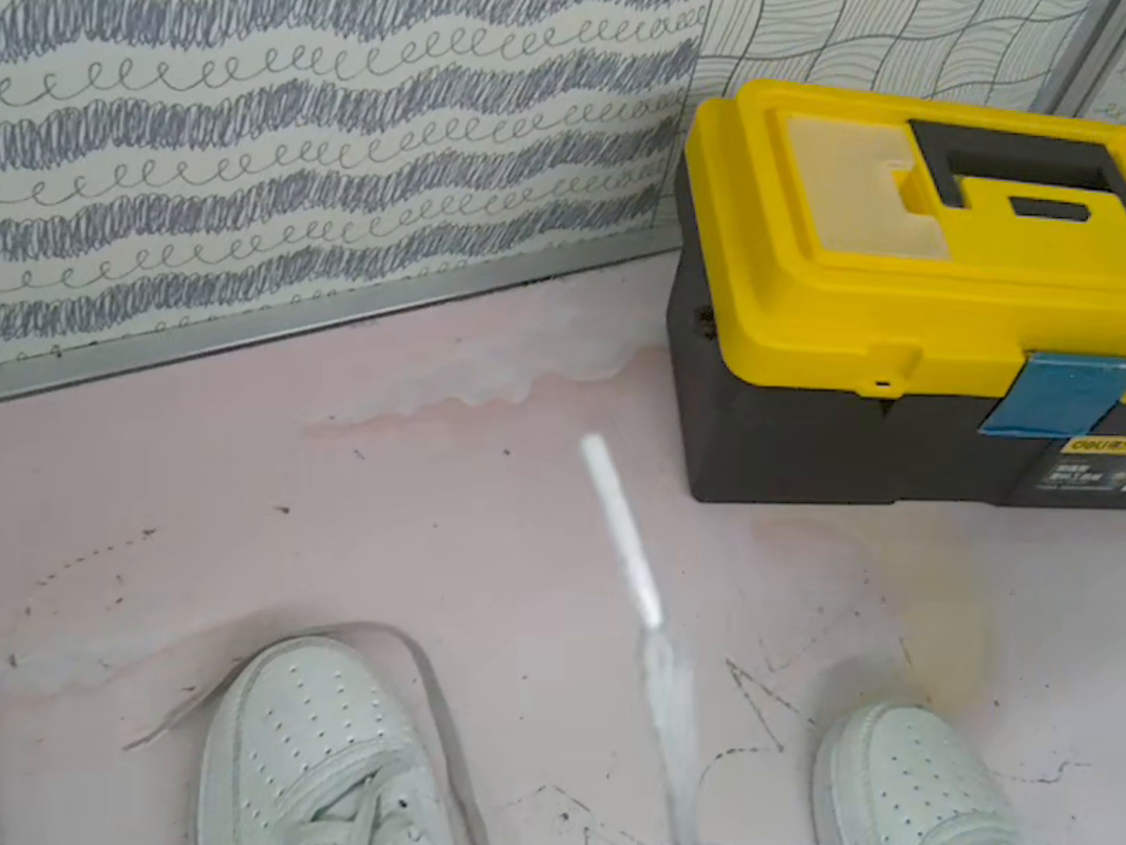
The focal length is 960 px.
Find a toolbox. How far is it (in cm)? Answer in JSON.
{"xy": [987, 305], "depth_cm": 44.5}
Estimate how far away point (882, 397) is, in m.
0.473
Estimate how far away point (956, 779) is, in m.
0.432
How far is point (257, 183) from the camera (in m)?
0.519
